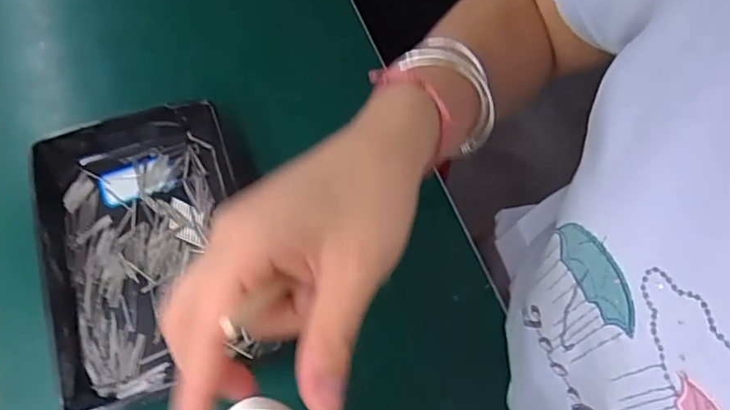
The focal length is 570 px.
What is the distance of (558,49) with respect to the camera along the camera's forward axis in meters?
0.38

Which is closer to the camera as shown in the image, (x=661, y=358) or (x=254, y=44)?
(x=661, y=358)

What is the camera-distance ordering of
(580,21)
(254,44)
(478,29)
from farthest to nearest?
1. (254,44)
2. (478,29)
3. (580,21)

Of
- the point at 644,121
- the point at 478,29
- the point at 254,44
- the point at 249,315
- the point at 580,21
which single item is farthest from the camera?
the point at 254,44

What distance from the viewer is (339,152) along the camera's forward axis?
8.89 inches

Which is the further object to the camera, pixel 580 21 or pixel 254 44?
pixel 254 44

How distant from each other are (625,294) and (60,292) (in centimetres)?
29.9

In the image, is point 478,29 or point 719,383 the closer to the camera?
point 719,383

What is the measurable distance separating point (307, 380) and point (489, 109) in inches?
6.82

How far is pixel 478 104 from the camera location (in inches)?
11.77

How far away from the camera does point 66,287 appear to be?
0.33 metres

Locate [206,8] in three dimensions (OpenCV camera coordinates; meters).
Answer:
(-0.168, -0.208, 0.590)

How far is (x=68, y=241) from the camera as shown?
0.35 metres

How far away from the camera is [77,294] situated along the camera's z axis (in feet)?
1.10

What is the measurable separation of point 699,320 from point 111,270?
305 millimetres

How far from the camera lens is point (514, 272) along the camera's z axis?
404 mm

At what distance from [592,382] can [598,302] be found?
36 mm

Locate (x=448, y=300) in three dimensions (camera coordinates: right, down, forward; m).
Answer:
(0.051, 0.059, 0.355)

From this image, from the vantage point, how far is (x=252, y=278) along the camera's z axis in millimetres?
196

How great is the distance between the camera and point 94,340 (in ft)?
1.06

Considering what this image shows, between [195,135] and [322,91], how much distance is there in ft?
1.03

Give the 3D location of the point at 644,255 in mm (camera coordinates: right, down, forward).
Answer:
(103, 18, 217)

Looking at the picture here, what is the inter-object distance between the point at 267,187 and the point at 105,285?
18.3cm
